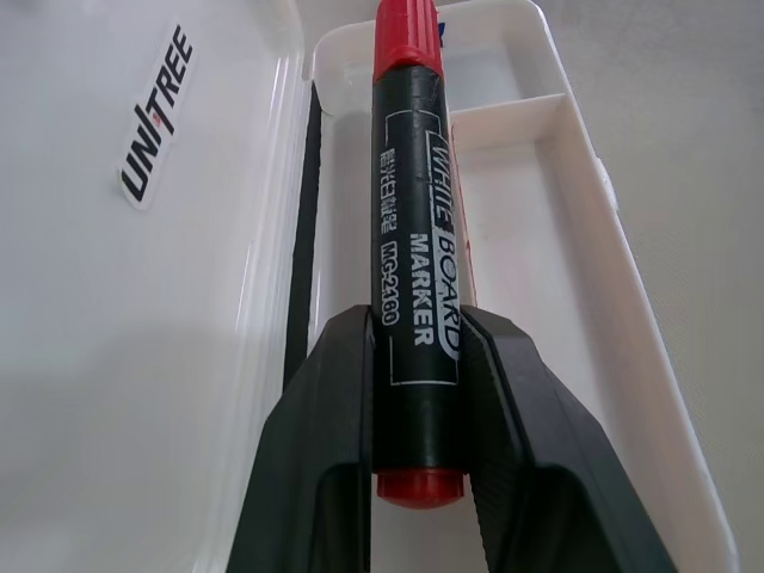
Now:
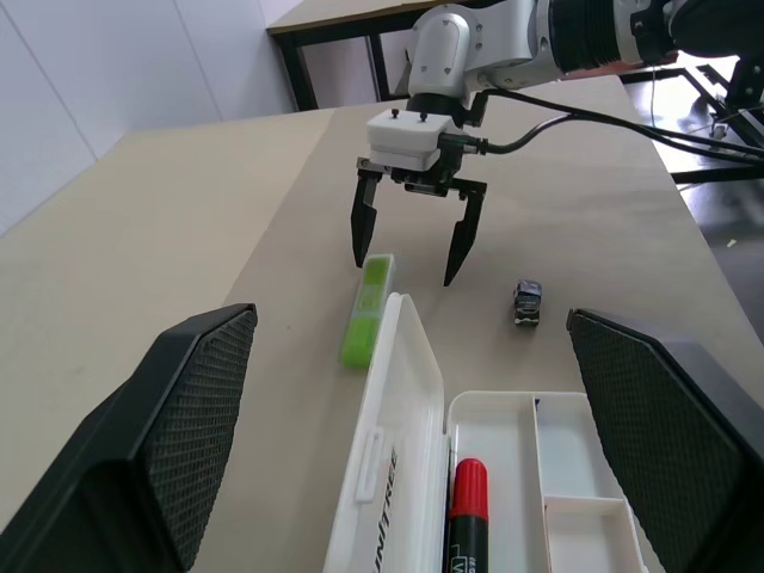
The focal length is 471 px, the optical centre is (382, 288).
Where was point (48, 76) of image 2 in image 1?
out of view
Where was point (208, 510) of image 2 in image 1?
on the gripper
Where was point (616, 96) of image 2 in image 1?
out of view
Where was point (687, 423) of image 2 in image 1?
on the gripper
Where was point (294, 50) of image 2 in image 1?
out of view
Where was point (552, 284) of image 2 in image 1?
out of view
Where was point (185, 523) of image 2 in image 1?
on the gripper
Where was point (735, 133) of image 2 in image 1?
out of view
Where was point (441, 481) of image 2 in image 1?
[297, 133]
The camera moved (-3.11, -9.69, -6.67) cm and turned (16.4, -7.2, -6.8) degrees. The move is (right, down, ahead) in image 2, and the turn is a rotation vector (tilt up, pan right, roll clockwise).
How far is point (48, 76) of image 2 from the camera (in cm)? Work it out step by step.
Match in image 1: out of view, so can't triangulate
Depth ≈ 62.6 cm
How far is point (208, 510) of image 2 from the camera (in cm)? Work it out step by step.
Match in image 1: it moves with the camera, so can't triangulate
Depth ≈ 7.4 cm
